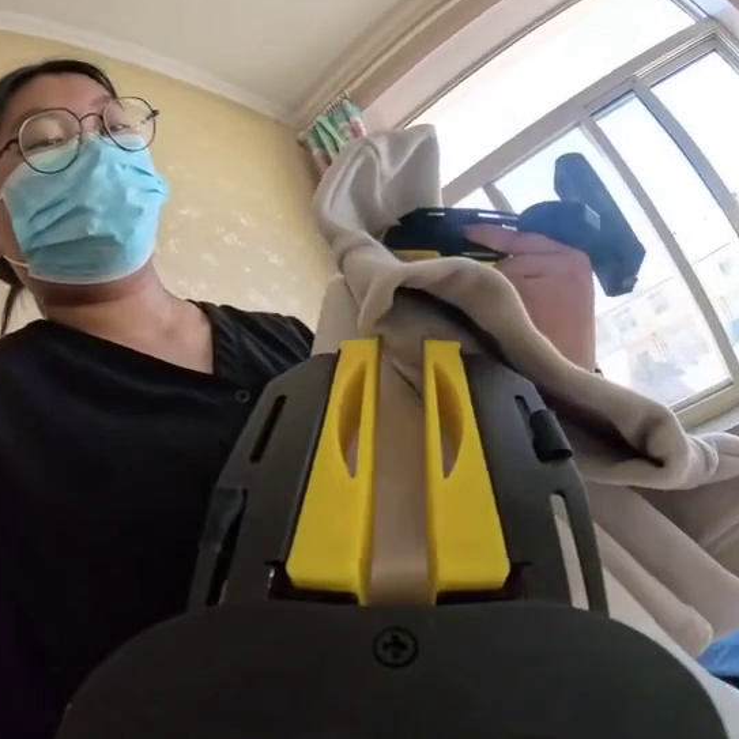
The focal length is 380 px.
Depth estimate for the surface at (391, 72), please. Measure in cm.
167.5
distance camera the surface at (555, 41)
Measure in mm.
1344
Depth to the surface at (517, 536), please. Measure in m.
0.063
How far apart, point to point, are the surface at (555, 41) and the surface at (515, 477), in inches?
90.6
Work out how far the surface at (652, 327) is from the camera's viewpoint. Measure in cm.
126.3
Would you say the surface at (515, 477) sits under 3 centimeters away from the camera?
no
